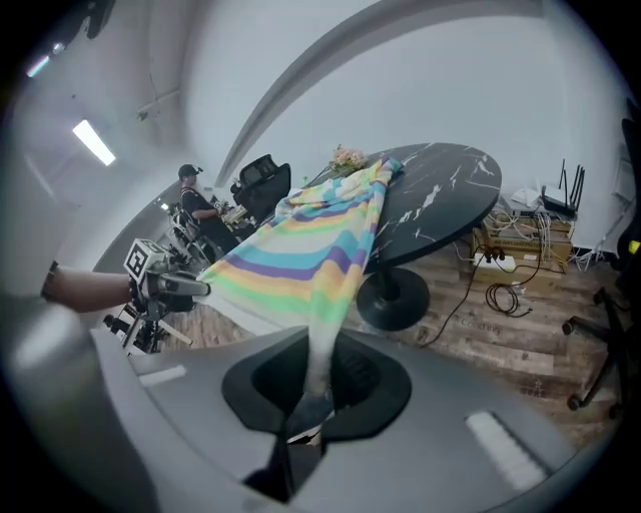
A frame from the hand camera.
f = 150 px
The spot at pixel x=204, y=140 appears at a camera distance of 177cm.
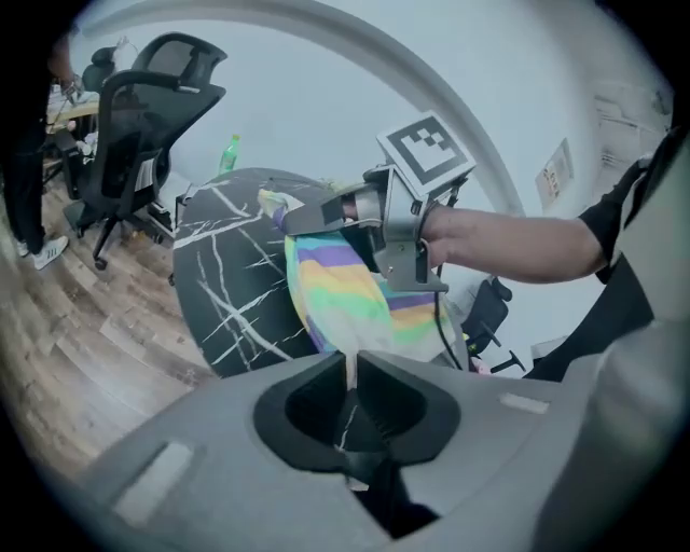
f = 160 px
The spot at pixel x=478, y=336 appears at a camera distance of 91cm.
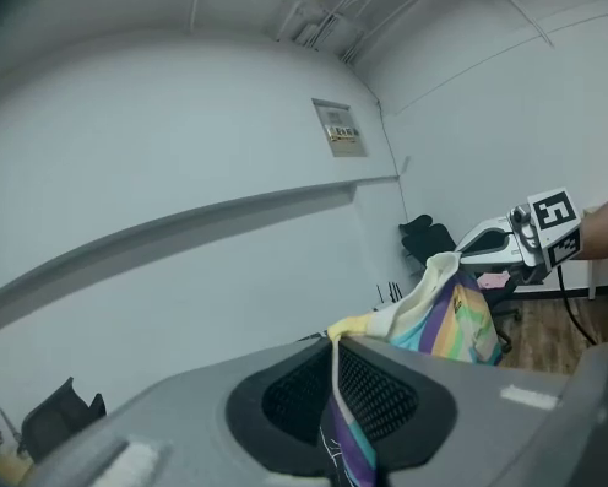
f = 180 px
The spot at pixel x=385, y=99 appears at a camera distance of 160cm.
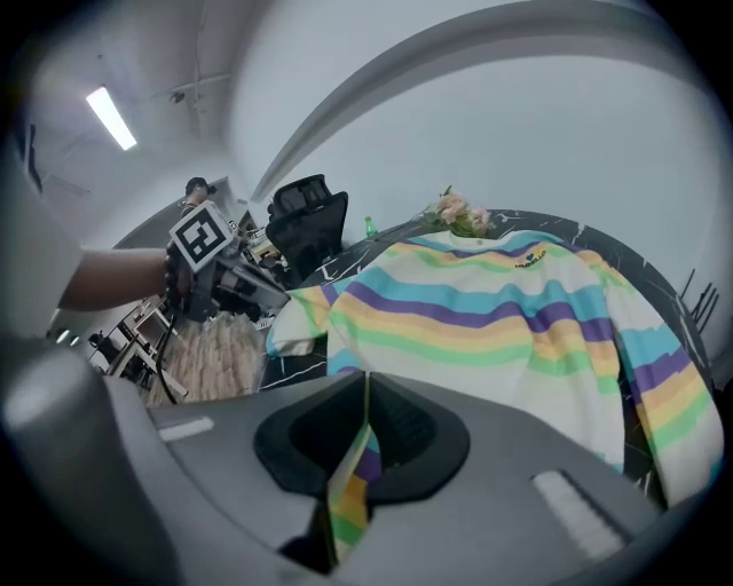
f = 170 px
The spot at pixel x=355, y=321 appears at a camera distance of 23cm.
